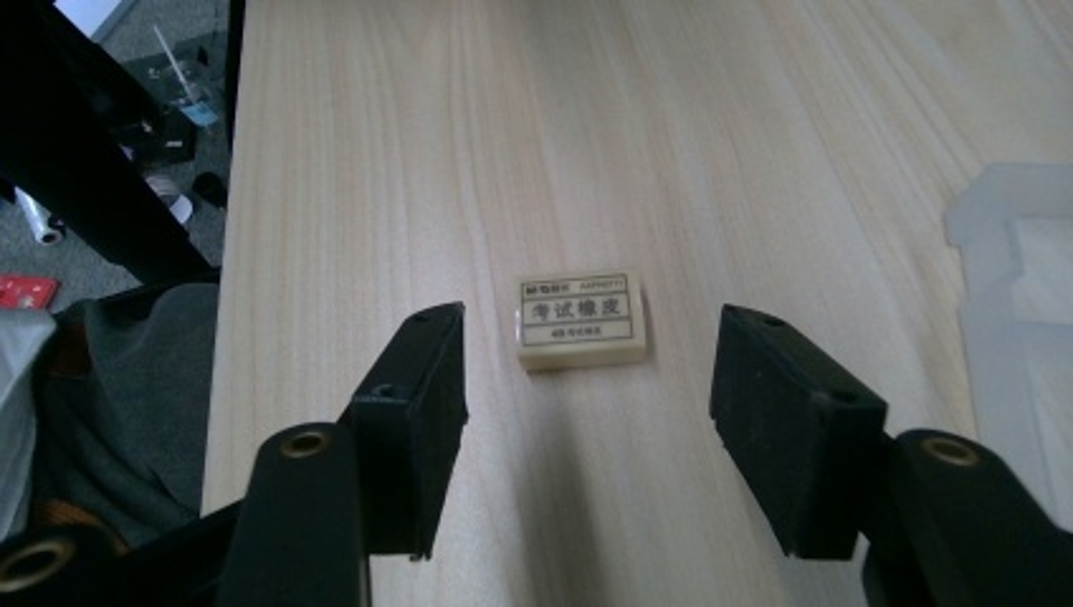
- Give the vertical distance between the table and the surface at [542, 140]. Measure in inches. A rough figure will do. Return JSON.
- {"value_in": 0}
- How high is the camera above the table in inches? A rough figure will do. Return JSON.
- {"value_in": 6}
